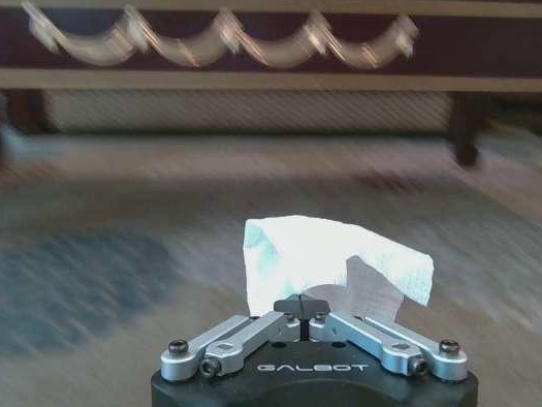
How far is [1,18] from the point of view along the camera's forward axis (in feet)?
1.75

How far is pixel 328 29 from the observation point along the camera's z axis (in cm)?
56.5

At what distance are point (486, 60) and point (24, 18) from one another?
64.5 centimetres

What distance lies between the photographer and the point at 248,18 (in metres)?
0.55

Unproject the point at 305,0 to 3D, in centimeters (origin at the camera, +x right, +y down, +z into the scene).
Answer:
(4.6, -27.1, 54.5)

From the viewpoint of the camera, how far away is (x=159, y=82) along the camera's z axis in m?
0.59

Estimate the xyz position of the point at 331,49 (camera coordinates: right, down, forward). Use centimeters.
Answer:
(8.6, -21.8, 57.6)

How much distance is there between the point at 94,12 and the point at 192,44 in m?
0.13

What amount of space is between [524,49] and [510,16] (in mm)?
57

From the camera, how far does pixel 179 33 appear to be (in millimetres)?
556

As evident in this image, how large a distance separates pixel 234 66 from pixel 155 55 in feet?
0.36

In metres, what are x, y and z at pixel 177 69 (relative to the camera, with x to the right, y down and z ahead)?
(-0.133, -0.189, 0.580)

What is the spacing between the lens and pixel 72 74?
1.874 ft

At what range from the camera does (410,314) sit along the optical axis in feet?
2.02

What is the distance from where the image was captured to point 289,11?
552 millimetres

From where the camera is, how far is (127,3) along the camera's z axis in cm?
53.4

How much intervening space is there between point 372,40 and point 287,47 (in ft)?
0.40

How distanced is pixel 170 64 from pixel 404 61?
0.34m
